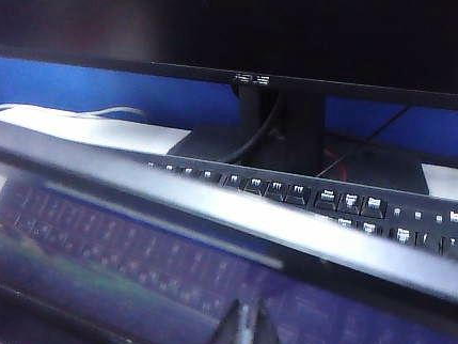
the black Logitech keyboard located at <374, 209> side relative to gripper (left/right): right
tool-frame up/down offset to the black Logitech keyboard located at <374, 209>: 19 cm down
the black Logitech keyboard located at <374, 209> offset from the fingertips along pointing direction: 23 cm
